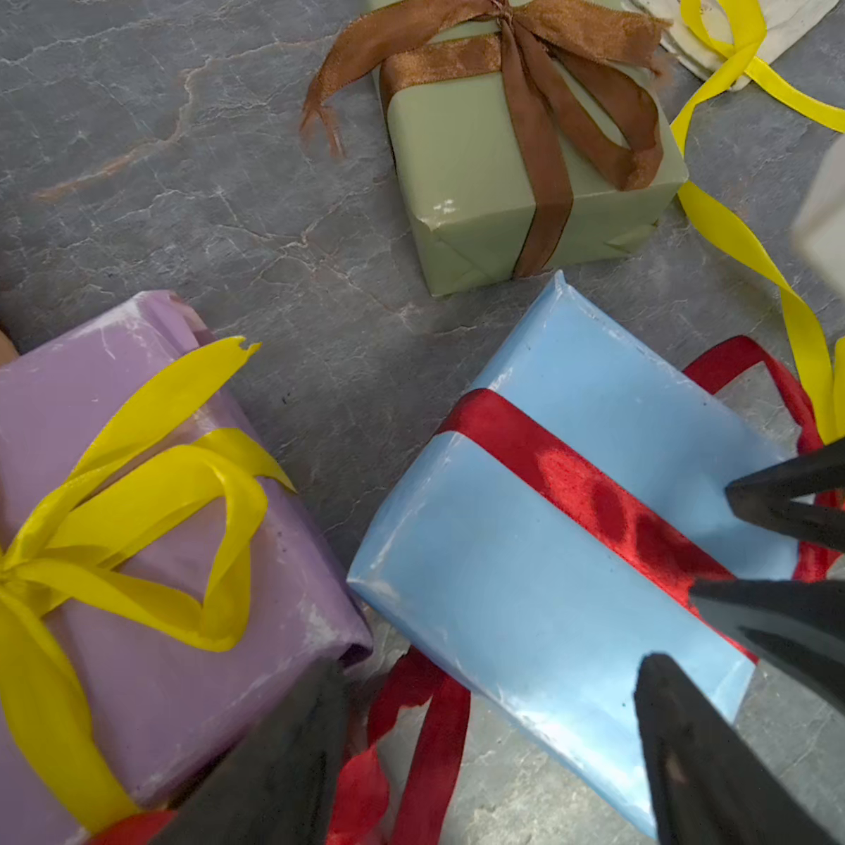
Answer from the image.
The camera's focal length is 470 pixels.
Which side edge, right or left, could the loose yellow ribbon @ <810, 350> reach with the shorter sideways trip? Right.
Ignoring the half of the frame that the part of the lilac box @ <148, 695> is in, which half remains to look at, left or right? Right.
